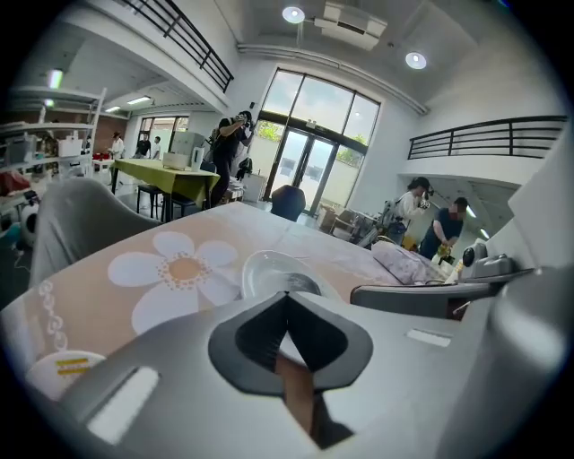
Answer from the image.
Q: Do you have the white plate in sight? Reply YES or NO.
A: YES
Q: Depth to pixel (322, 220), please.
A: 3.38 m
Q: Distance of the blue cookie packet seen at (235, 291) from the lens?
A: I don't see the blue cookie packet anywhere in the frame.
